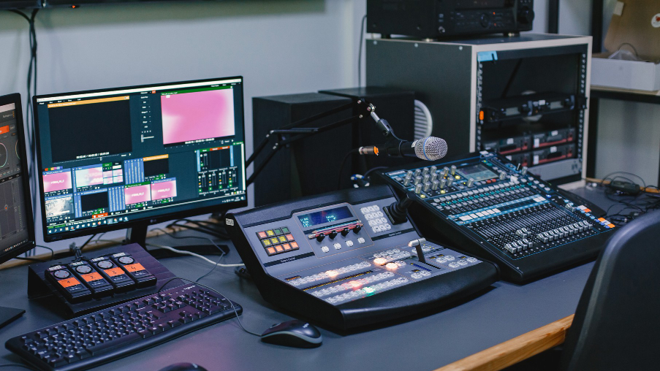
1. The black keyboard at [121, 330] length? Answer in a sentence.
I'd put the black keyboard at [121, 330] at 0.41 meters.
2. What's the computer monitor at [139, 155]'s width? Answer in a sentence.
I'd put it at 0.44 meters.
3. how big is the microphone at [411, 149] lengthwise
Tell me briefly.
Best guess, 0.18 meters.
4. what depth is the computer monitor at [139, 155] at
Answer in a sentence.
It's 2.33 meters away.
